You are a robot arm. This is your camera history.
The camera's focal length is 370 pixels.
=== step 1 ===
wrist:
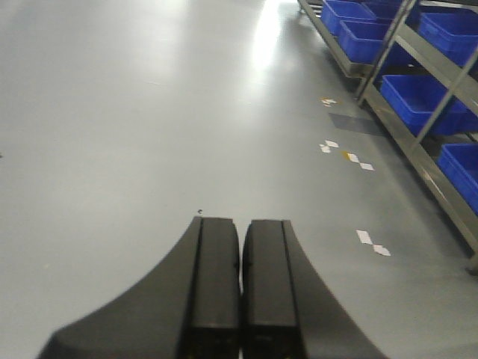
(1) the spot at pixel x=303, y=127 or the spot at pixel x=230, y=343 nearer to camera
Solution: spot at pixel x=230, y=343
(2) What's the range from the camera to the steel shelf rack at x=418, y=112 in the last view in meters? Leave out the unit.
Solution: 1.96
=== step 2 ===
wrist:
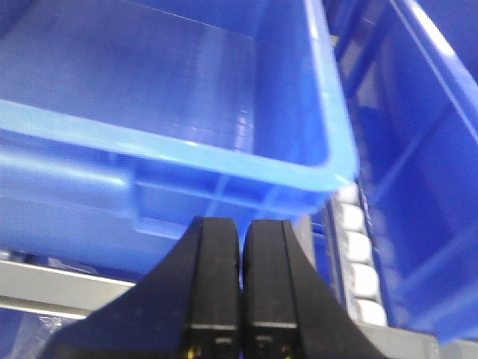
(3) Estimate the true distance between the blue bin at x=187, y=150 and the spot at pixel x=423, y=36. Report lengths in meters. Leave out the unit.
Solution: 0.29
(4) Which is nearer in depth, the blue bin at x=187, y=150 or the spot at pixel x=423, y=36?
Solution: blue bin at x=187, y=150
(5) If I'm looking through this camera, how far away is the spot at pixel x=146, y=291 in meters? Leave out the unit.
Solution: 0.08
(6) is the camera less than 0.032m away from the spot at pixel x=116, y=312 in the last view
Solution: no
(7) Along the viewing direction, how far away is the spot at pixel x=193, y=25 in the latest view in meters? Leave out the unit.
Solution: 0.55
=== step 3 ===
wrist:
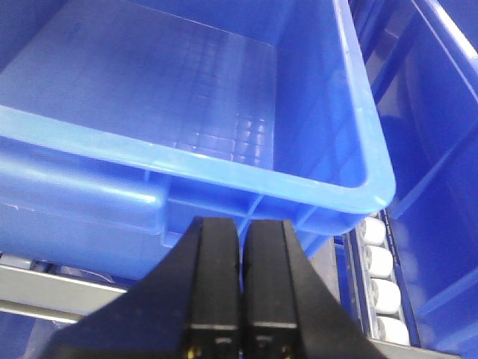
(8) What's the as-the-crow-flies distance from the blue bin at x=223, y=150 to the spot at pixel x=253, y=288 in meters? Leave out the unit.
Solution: 0.32
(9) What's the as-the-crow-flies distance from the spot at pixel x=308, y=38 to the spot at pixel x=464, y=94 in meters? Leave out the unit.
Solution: 0.16
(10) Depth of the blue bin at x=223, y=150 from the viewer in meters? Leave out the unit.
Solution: 0.41
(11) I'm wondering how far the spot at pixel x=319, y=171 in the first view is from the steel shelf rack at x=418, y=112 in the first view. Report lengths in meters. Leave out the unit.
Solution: 0.66
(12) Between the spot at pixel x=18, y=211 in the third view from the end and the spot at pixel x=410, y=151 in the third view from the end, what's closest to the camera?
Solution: spot at pixel x=18, y=211 in the third view from the end
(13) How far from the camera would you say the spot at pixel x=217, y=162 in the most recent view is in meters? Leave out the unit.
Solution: 0.17
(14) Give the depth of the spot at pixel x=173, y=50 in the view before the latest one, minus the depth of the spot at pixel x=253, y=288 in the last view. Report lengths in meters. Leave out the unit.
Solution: 0.42
